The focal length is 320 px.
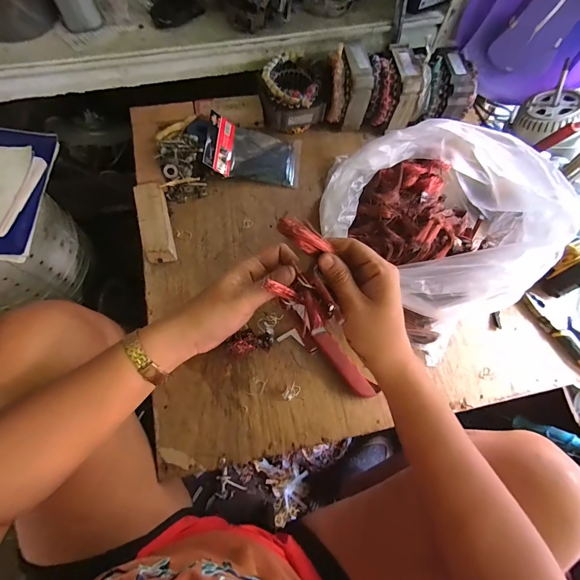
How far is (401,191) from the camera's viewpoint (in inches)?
18.21

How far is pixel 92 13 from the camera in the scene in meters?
0.514

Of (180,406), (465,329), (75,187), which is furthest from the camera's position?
(75,187)

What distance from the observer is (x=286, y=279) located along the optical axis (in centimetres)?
26.9

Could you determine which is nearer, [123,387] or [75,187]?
[123,387]

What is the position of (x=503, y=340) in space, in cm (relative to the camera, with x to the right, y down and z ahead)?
(32.2, 7.6, 48.2)

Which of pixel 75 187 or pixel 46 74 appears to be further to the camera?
pixel 75 187

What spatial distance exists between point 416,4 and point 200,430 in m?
0.770

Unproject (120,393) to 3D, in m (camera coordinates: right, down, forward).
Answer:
(-0.141, 0.086, 0.265)

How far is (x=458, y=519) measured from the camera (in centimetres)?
26.1

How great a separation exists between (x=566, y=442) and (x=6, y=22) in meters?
1.066

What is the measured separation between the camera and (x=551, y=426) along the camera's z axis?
54.6 centimetres

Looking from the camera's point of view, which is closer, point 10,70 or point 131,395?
point 131,395

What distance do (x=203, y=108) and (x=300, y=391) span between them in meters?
0.498

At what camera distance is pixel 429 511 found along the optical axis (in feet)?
0.928

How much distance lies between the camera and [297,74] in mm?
561

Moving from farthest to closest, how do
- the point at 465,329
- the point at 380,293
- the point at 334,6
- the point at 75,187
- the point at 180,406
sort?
the point at 75,187 > the point at 334,6 > the point at 465,329 > the point at 180,406 > the point at 380,293

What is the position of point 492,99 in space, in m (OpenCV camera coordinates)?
(0.429, -0.403, 0.676)

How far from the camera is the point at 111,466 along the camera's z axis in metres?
0.337

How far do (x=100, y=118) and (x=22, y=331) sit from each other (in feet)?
1.797

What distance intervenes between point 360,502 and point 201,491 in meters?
0.414

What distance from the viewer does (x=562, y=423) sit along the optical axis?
1.762ft

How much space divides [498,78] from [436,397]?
0.702 metres
